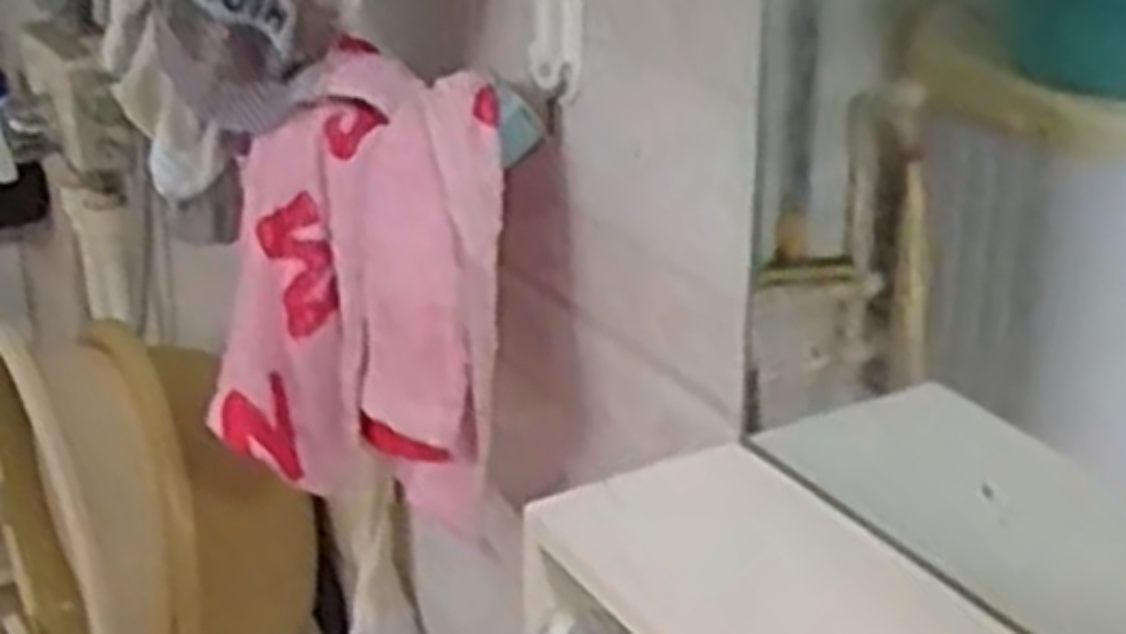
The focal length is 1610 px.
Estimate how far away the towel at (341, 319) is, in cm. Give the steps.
Endpoints: (393, 59), (334, 501)
True span ≈ 19.8 cm
Span in the image = √((393 − 334)² + (501 − 59)²) = 446 px
Depth = focal length × true span ÷ span in the image = 1610 × 19.8 ÷ 446 = 71.5 cm
